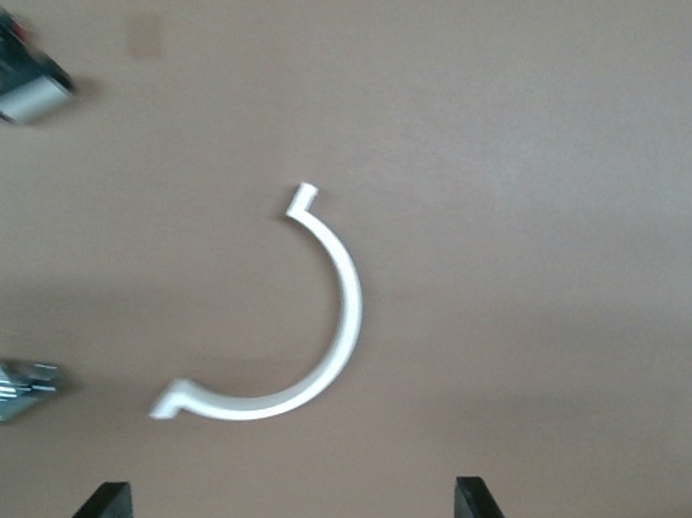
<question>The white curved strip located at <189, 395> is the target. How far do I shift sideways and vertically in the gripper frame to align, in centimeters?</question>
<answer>8.9 centimeters to the left, 3.5 centimeters down</answer>
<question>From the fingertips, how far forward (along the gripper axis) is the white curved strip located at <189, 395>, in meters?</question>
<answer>around 0.219 meters</answer>
